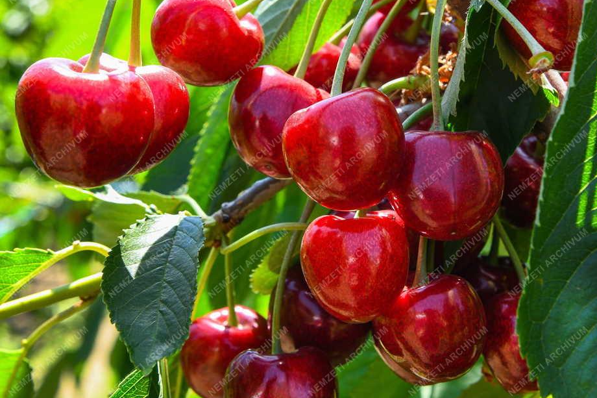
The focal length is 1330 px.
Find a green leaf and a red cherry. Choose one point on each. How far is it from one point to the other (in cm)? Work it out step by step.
Green leaf: at (154, 284), depth ≈ 24.9 cm
Red cherry: at (83, 121), depth ≈ 24.0 cm
Gap across the image ≈ 3.3 cm
Depth gap = 24.9 - 24.0 = 0.9 cm
Straight-line distance = sqrt(gap across the image^2 + depth gap^2) = sqrt(3.3^2 + 0.9^2) = 3.4 cm
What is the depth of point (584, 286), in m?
0.22
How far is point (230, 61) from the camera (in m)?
0.27
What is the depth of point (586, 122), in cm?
22.1
